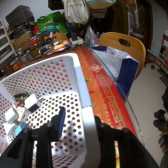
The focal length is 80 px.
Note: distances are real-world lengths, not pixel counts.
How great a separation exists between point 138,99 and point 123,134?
1254 millimetres

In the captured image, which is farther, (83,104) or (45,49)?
(45,49)

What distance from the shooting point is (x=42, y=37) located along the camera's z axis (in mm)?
544

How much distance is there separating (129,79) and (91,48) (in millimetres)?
321

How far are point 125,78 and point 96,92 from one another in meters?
0.33

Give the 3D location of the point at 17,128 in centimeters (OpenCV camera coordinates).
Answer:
(-16.8, 11.4, 12.6)

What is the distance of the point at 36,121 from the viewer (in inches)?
6.88

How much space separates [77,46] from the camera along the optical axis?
21.71 inches

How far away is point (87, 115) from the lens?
0.220 feet

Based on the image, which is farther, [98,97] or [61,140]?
[98,97]

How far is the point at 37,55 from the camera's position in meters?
0.53

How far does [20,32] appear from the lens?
59.3cm

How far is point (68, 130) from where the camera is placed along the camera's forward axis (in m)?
0.16

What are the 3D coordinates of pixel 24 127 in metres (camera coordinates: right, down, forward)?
(-0.149, 0.110, 0.138)

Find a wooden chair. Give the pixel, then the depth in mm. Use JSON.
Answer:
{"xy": [123, 43], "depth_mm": 1445}

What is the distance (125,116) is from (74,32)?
1.14m

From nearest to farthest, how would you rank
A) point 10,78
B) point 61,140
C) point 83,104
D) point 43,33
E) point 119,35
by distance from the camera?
1. point 83,104
2. point 61,140
3. point 10,78
4. point 119,35
5. point 43,33

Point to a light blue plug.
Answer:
(20, 128)

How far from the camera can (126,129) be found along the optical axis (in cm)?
6.9
